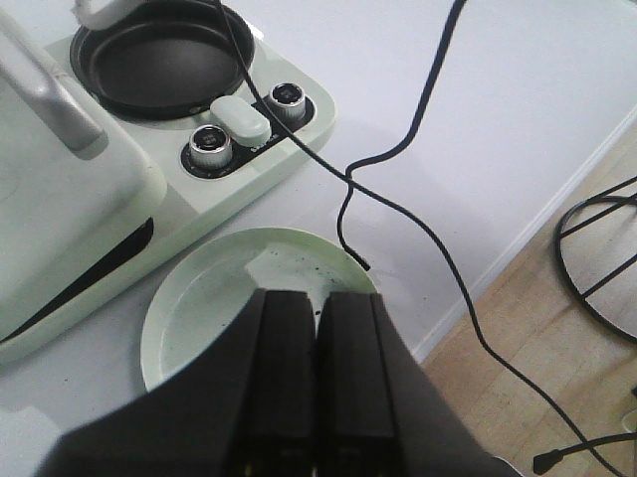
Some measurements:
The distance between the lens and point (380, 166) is 0.50 metres.
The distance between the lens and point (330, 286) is 0.41 metres.
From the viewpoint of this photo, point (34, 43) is 0.34 metres away.
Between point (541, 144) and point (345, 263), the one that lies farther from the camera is point (541, 144).
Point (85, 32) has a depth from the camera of 0.47 metres.
